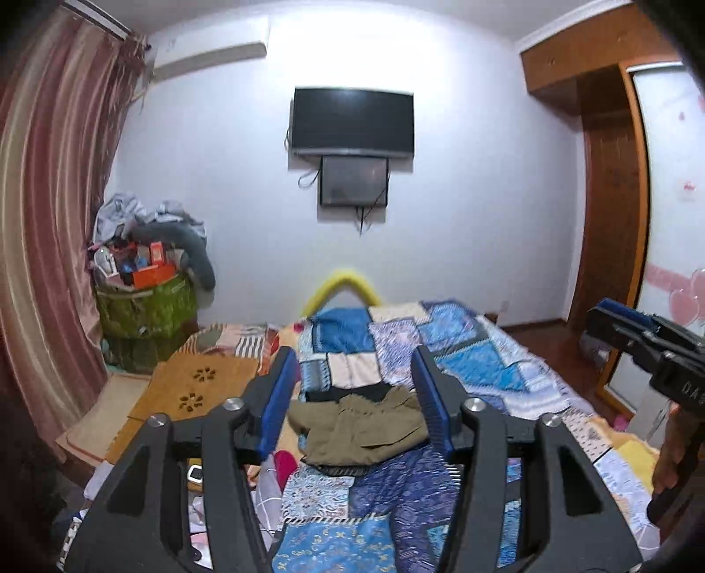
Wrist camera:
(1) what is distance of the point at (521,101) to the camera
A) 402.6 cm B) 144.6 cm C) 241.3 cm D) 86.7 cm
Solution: B
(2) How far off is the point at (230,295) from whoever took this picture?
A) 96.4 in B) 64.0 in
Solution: B
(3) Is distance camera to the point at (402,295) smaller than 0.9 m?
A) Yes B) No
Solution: B
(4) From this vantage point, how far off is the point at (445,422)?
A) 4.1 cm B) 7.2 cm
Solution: B
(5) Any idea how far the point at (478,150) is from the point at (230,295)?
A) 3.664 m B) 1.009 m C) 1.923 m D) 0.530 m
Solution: C
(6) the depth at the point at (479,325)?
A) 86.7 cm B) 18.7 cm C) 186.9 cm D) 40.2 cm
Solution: A
